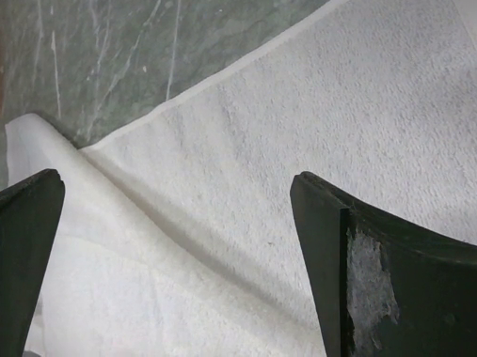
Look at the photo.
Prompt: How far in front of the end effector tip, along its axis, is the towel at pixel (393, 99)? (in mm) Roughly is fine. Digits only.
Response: 47

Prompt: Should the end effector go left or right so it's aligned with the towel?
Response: right

